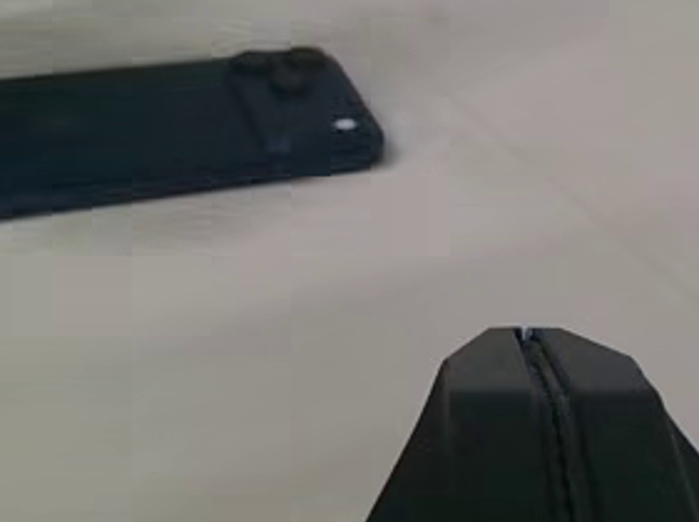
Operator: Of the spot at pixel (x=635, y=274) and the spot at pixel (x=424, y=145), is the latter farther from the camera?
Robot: yep
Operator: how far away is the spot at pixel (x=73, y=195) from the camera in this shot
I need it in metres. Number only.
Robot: 0.313
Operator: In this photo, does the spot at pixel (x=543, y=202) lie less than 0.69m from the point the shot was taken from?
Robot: yep
